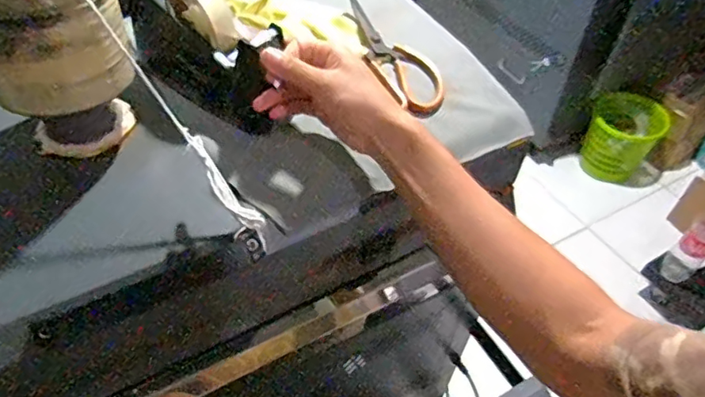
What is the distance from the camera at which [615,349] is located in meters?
0.375

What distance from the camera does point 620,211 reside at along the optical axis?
1.954 metres

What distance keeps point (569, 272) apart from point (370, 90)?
0.228 metres

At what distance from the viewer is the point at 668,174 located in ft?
6.746

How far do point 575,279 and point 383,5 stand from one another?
1.400 feet

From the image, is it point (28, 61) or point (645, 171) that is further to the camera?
point (645, 171)

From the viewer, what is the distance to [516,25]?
1850mm

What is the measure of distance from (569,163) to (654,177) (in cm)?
31.2

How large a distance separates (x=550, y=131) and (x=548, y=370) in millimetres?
1735

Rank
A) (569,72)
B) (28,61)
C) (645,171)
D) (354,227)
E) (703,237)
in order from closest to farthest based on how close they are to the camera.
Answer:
(28,61), (354,227), (703,237), (569,72), (645,171)

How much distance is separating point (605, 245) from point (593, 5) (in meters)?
0.774

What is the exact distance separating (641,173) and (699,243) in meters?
0.613

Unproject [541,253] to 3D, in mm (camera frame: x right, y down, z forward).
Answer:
(156, 46, 451)

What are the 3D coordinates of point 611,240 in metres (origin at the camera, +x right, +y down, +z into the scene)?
(0.880, 0.146, 1.867)

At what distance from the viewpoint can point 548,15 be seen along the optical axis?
71.33 inches

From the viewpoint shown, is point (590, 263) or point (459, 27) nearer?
point (590, 263)

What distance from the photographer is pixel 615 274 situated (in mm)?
1870

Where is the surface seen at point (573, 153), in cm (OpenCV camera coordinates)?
(82.9, -16.6, 208.4)

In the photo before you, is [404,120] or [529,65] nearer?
[404,120]

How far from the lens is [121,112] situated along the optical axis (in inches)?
21.65

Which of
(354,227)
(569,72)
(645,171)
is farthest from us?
(645,171)

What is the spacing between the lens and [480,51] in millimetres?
2002

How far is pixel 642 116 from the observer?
199.2 centimetres
